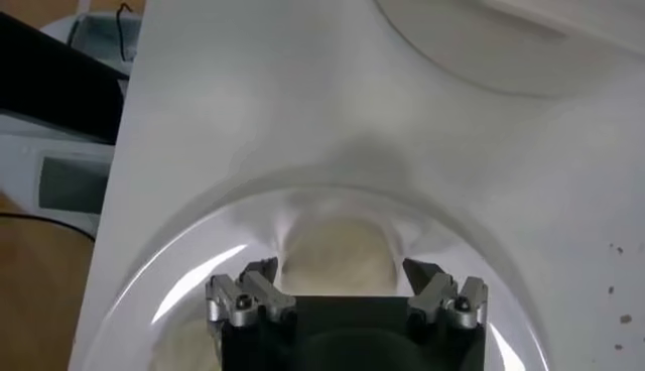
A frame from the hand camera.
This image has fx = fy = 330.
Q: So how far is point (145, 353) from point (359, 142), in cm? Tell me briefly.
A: 21.8 centimeters
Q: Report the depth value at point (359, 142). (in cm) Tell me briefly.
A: Looks like 26.4 centimeters.
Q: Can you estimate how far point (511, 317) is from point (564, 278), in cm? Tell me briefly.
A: 6.4 centimeters or so.
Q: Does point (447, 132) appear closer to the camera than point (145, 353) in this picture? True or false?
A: false
